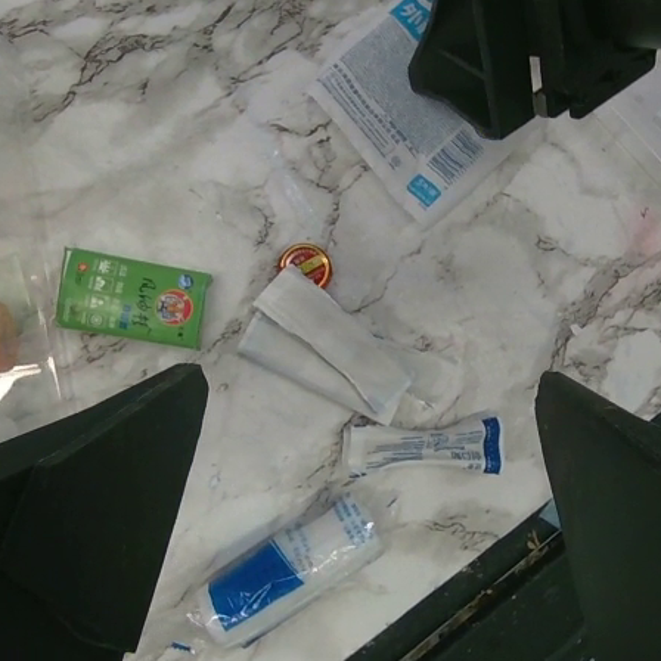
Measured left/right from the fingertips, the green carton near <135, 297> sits 101 mm left.
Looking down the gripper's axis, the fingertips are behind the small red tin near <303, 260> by 115 mm.
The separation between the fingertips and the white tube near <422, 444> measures 148 mm.
